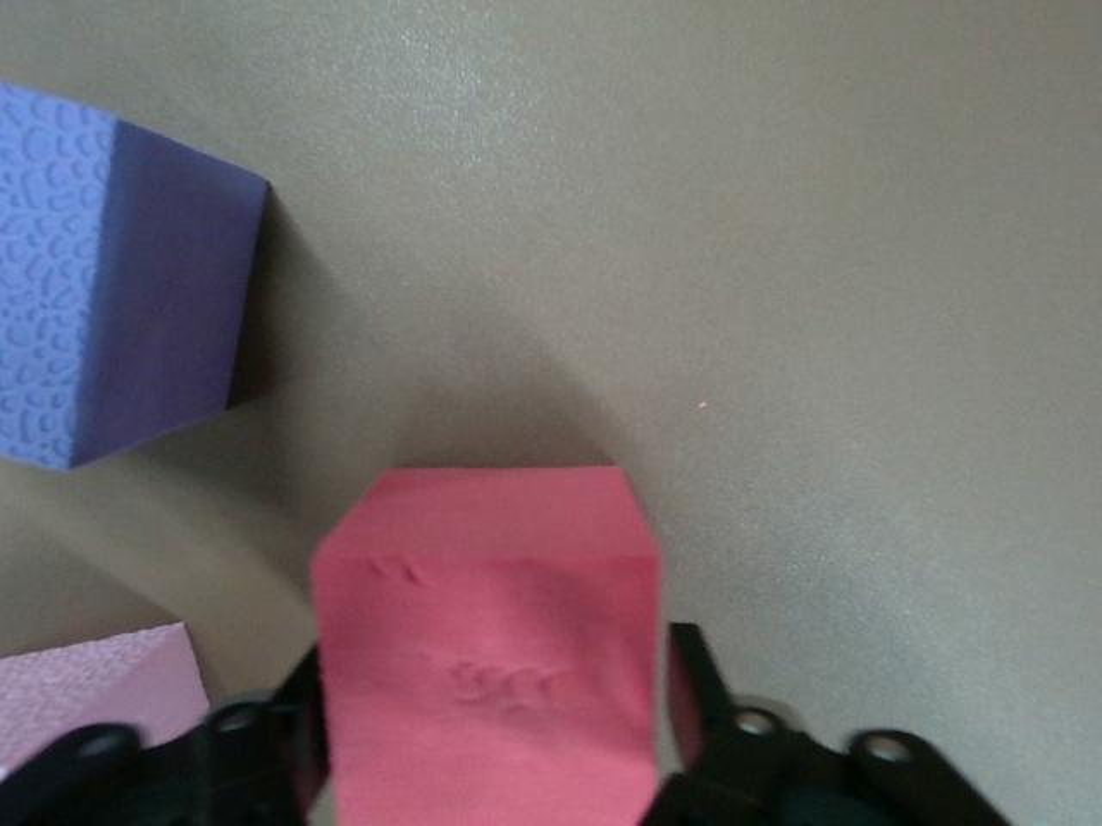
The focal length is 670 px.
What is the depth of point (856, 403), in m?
0.17
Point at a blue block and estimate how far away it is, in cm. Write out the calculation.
Pixel: (128, 228)
Opposite edges: (133, 124), (133, 444)
Apparent size = 444 - 124 = 320 px
Real size ~ 5.8 cm
Distance = focal length * real size / apparent size = 670 * 5.8 / 320 = 12.1 cm
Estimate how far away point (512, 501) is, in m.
0.14
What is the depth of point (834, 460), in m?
0.18
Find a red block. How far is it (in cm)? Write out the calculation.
Pixel: (488, 597)
Opposite edges: (321, 647), (656, 647)
Apparent size = 656 - 321 = 335 px
Real size ~ 5.9 cm
Distance = focal length * real size / apparent size = 670 * 5.9 / 335 = 11.8 cm
